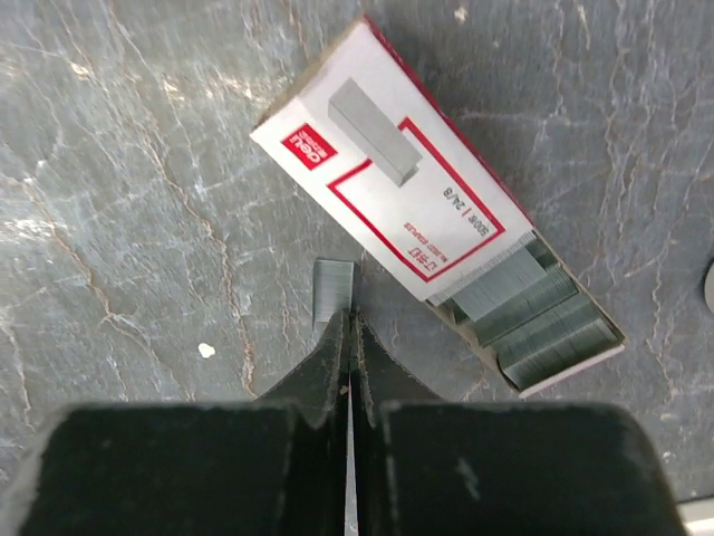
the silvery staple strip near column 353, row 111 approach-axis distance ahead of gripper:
5 millimeters
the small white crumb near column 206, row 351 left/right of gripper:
left
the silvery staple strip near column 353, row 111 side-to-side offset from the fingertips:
right by 2 millimeters
